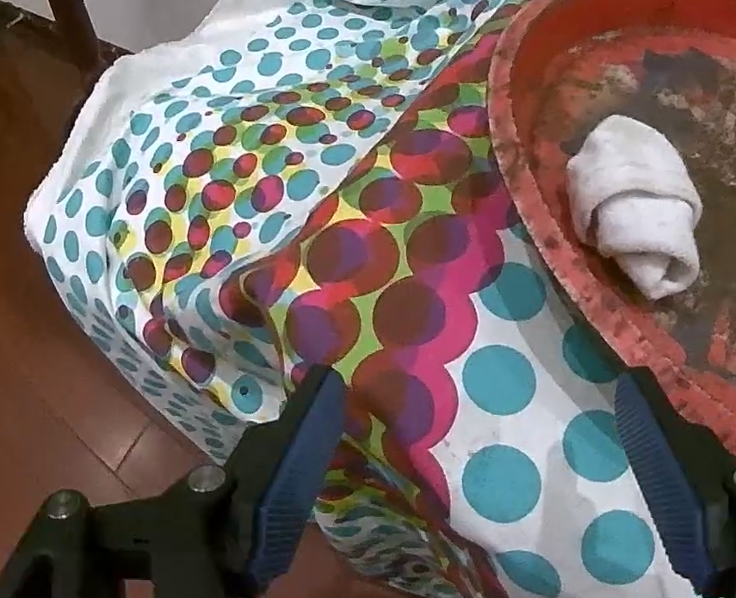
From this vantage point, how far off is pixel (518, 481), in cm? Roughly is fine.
15 cm
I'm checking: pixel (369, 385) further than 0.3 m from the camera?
no
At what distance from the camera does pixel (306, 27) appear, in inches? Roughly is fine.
20 in
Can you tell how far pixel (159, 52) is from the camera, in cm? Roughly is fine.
48 cm
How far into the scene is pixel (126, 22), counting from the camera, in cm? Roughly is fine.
102 cm
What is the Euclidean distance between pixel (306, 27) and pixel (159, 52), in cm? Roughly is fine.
16 cm
